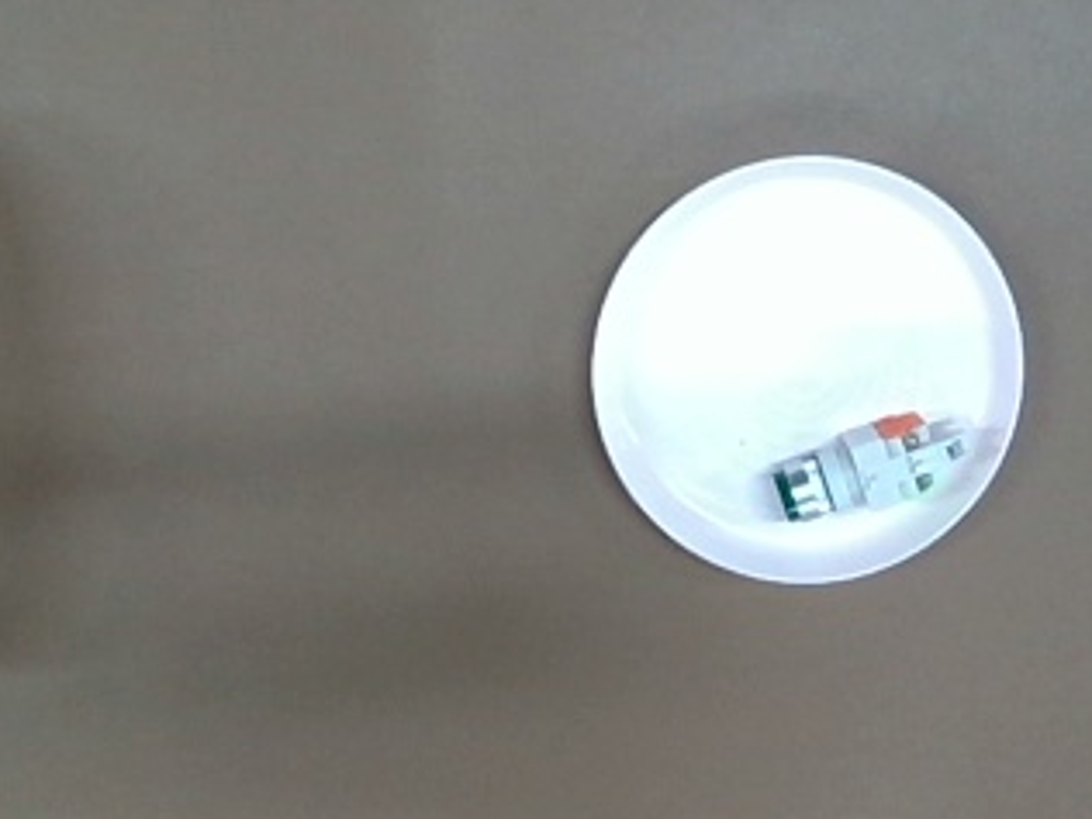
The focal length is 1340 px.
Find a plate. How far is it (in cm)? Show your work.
Position in the image: (810, 295)
Opposite edges: (592, 369), (1021, 369)
Apparent size = 1021 − 592 = 429 px
True size ≈ 18.6 cm
Depth = focal length × true size ÷ apparent size = 1340 × 18.6 ÷ 429 = 58.1 cm
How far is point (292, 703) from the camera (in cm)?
62.2
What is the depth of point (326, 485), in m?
0.61
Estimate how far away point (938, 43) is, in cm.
57.0
